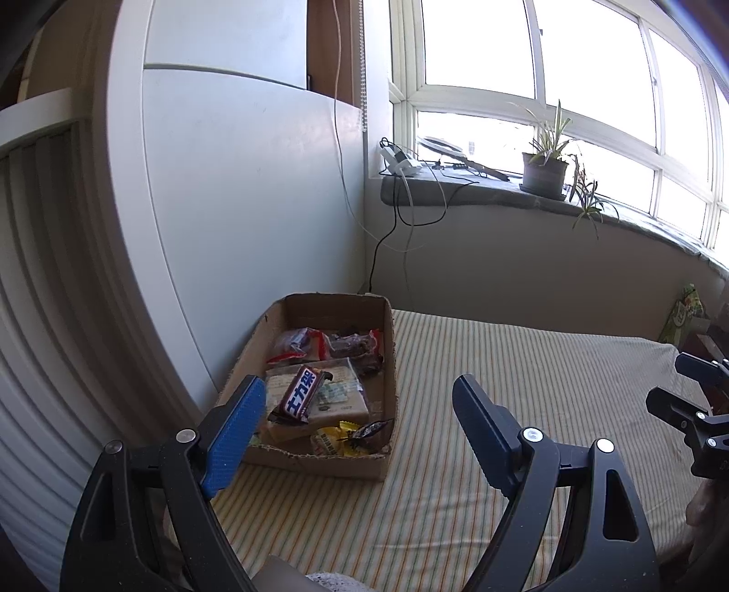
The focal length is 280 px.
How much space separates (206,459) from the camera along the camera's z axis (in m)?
0.062

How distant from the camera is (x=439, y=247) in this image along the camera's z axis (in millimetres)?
714

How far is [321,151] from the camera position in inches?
18.19

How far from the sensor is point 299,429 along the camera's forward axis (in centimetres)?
25.3

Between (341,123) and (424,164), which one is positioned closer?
(341,123)

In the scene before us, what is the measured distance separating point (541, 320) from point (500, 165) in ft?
2.951

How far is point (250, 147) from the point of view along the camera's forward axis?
0.939ft

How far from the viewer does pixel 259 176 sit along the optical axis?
0.317 meters

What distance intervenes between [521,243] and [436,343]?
1.472 feet

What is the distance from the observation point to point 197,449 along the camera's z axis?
0.213ft

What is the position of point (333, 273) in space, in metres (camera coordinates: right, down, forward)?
(-0.056, -0.064, 0.609)

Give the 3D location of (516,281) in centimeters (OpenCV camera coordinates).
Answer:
(43.6, -5.8, 68.9)

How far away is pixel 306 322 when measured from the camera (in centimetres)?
43.9

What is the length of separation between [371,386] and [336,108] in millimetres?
530

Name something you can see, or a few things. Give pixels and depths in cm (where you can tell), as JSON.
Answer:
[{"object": "yellow packet", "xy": [335, 437], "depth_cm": 24.1}, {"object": "shallow cardboard box", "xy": [387, 364]}, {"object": "white cabinet wall", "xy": [251, 205], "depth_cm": 31.6}, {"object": "dark chocolate bar", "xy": [301, 394], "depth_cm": 25.5}, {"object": "potted plant", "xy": [545, 171], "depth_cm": 56.4}, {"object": "striped cloth-covered table", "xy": [524, 387], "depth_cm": 31.9}]

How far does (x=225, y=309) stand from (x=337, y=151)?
1.343ft

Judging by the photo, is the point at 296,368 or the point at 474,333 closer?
the point at 296,368
